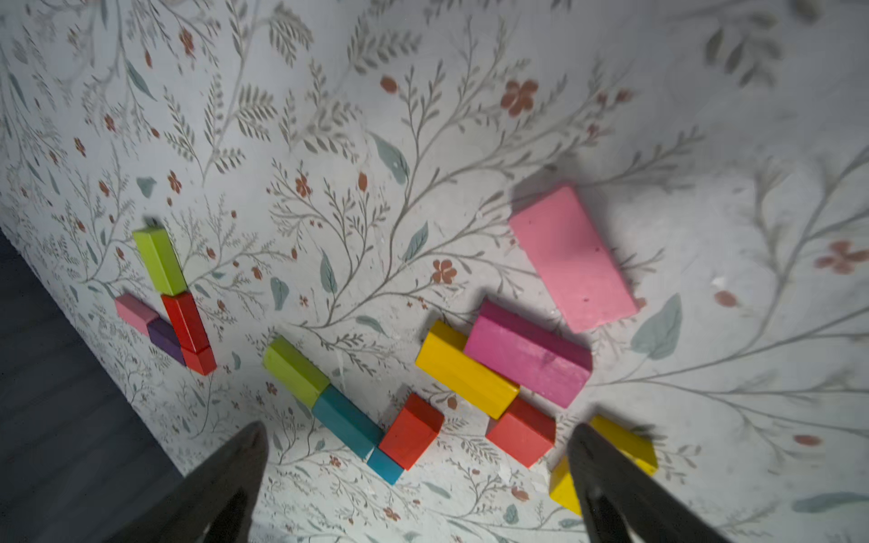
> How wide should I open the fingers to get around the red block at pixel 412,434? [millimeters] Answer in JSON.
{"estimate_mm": 29}
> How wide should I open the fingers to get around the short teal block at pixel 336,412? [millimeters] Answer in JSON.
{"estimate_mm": 29}
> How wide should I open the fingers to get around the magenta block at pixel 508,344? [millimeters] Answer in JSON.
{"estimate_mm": 31}
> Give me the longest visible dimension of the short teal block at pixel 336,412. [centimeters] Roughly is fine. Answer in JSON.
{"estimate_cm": 6}
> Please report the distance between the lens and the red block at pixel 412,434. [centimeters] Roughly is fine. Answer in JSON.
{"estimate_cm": 22}
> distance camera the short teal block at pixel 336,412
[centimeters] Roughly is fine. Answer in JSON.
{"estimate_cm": 25}
